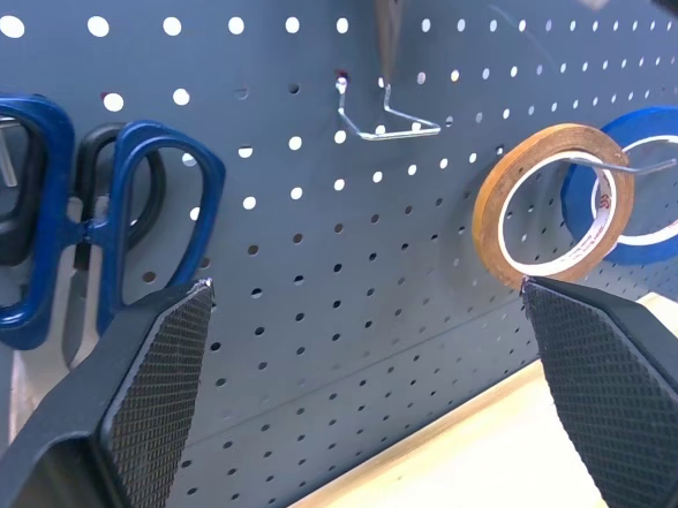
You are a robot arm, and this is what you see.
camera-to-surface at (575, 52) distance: 27.0 centimetres
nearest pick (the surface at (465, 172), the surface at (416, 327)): The surface at (465, 172)
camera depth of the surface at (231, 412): 24.3 centimetres
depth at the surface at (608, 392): 7.5 centimetres
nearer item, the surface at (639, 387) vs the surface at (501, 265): The surface at (639, 387)
